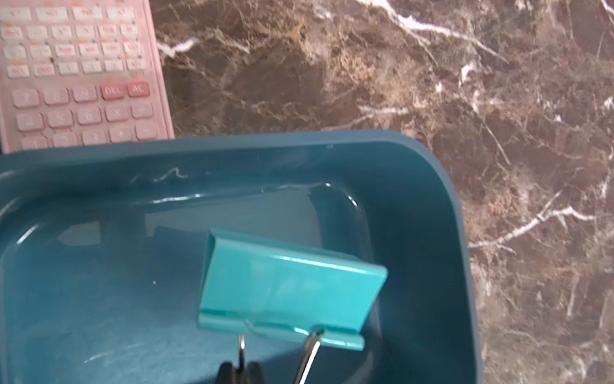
Relative to the camera, the point at (211, 121) sits at a depth of 19.0 cm.
Of the point at (535, 245) and the point at (85, 91), the one in front from the camera's view is the point at (85, 91).
The distance from the camera to the point at (405, 330) is 21.9 cm.
The point at (416, 81) sits 28.3 cm from the camera.
distance from the point at (416, 81) to the point at (148, 287) is roughly 24.7 cm
Seen from the camera, the point at (148, 287) lies at a depth of 16.0 cm.
